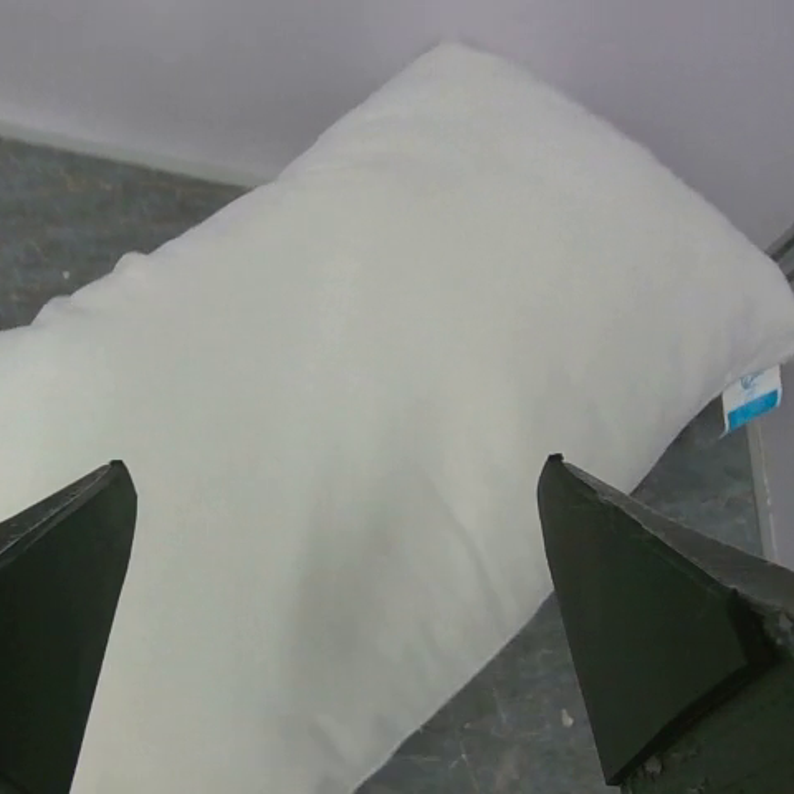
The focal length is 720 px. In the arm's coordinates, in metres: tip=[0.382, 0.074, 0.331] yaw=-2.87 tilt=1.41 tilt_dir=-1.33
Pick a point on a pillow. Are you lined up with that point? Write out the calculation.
Pillow: pixel (477, 301)
Spot straight below the gripper: (285, 625)
Offset right in the picture: about 0.084 m
Offset up in the picture: about 0.148 m
Picture right, in the arm's axes = (cos(yaw), sin(yaw)) = (cos(-2.87), sin(-2.87)) = (-0.963, -0.268)
Picture up, in the arm's axes = (-sin(yaw), cos(yaw)) = (0.268, -0.963)
Move = offset right * picture right + offset up * picture up = 0.084 * (-0.963, -0.268) + 0.148 * (0.268, -0.963) = (-0.041, -0.165) m
Target = tip + move = (0.382, 0.074) + (-0.041, -0.165) = (0.341, -0.091) m
Length of the move = sqrt((-0.041)^2 + (-0.165)^2) = 0.170 m
Lined up (within 0.02 m)? 0.170 >= 0.02, so no
